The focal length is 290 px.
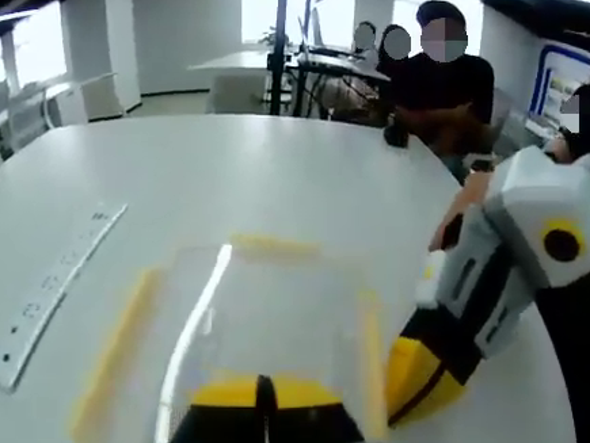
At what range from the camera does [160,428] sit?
0.146 meters

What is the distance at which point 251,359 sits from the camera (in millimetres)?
205

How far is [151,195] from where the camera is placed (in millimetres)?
379

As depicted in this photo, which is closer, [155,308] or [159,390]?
[159,390]

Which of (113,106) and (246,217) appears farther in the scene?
(113,106)

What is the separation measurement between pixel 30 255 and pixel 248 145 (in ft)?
1.413

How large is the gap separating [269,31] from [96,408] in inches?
188.38

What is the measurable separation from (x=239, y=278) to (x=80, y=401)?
0.192 meters

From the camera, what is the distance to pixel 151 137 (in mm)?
578

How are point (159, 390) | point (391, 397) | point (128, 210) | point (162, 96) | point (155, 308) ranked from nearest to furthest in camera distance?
point (391, 397) → point (159, 390) → point (155, 308) → point (128, 210) → point (162, 96)

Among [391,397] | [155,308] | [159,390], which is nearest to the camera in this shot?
[391,397]

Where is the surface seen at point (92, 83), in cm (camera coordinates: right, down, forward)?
(-273.6, -204.5, 292.4)

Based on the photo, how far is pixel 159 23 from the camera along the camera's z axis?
11.563 feet

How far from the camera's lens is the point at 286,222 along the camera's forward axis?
13.93 inches

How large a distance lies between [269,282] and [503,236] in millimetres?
210

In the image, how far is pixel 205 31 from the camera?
3.769m

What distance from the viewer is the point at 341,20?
12.529 feet

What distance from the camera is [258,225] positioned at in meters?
0.343

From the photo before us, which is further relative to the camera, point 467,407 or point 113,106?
point 113,106

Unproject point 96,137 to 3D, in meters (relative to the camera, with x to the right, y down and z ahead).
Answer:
(-0.509, -0.236, 0.597)

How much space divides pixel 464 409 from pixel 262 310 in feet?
0.684

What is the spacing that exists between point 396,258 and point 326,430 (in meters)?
0.280

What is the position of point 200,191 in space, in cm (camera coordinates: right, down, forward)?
(-13.6, -4.5, 39.6)
